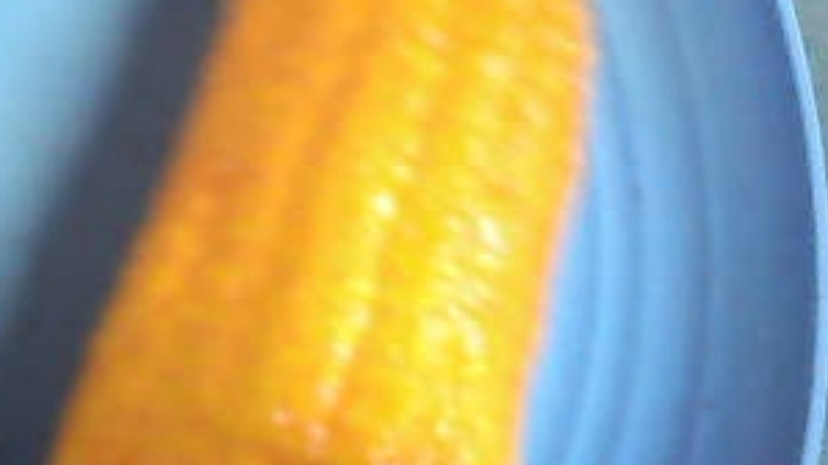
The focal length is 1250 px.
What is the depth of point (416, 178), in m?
0.133
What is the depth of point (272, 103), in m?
0.139
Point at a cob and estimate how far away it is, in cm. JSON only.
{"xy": [311, 402], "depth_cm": 11.8}
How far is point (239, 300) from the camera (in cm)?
12.5
